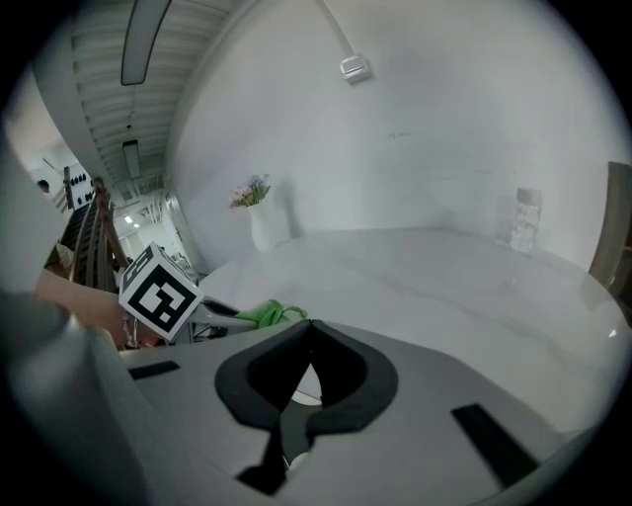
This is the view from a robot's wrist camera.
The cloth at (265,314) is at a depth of 10 inches.
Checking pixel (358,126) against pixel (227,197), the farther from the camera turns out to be pixel (227,197).
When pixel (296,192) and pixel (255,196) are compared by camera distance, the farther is pixel (296,192).
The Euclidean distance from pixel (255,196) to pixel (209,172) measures 37 inches.
